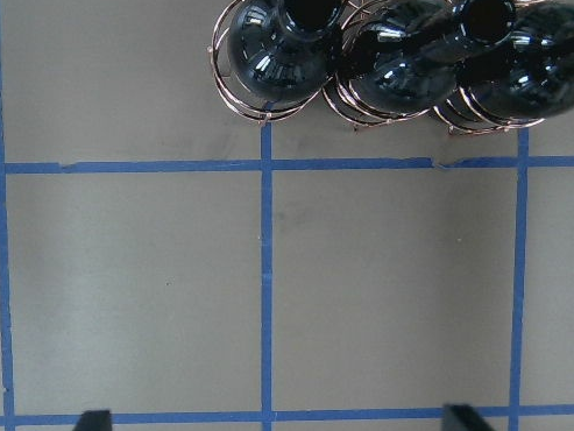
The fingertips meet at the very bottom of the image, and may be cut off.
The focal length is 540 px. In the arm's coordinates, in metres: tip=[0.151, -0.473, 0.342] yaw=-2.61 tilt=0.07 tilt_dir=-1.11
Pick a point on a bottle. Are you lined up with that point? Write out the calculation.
Bottle: pixel (278, 65)
Spot straight below the gripper: (245, 276)
Gap right in the picture ≈ 0.018 m
Gap up in the picture ≈ 0.149 m
Picture right, in the arm's axes = (cos(yaw), sin(yaw)) = (cos(-2.61), sin(-2.61)) = (-0.862, -0.507)
Picture up, in the arm's axes = (-sin(yaw), cos(yaw)) = (0.507, -0.862)
Move = gap right × picture right + gap up × picture up = 0.018 × (-0.862, -0.507) + 0.149 × (0.507, -0.862) = (0.060, -0.138) m
Goal = tip + move = (0.151, -0.473) + (0.060, -0.138) = (0.211, -0.611) m
Distance to move = √(0.060² + (-0.138)²) = 0.150 m
Lined up (within 0.02 m)? 0.150 ≥ 0.02, so no
